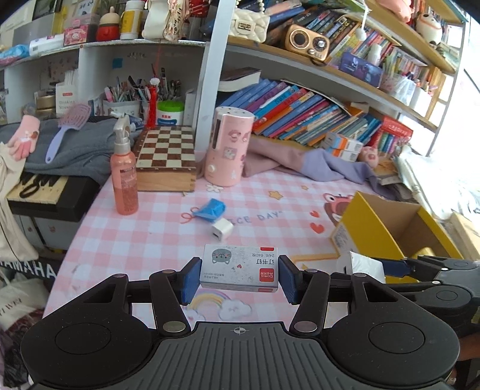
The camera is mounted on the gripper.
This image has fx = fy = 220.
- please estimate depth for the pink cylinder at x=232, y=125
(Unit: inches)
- 16.1 in
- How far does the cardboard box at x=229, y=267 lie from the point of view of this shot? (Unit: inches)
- 5.5 in
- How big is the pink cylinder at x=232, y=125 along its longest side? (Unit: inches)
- 6.7 in
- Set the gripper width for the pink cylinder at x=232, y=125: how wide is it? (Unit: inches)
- 3.1 in
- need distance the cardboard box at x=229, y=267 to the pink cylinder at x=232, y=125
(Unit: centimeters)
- 33.4 cm
